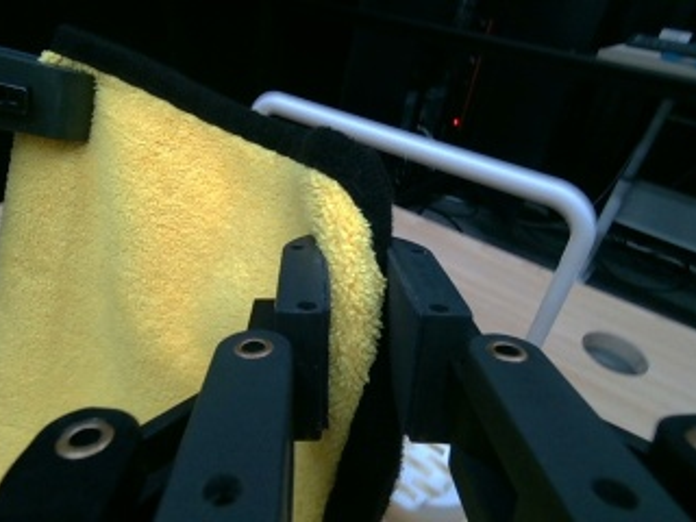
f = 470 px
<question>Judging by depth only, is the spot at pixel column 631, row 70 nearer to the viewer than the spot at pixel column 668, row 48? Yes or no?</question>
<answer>yes</answer>
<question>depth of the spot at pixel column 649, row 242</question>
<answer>72.4 inches</answer>
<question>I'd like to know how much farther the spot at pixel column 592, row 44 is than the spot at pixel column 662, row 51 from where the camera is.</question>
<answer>6.8 inches</answer>
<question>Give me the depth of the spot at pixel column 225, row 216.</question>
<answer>5.6 inches</answer>
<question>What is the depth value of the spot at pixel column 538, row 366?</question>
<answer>2.6 inches</answer>
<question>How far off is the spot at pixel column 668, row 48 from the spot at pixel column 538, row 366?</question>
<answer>54.7 inches</answer>
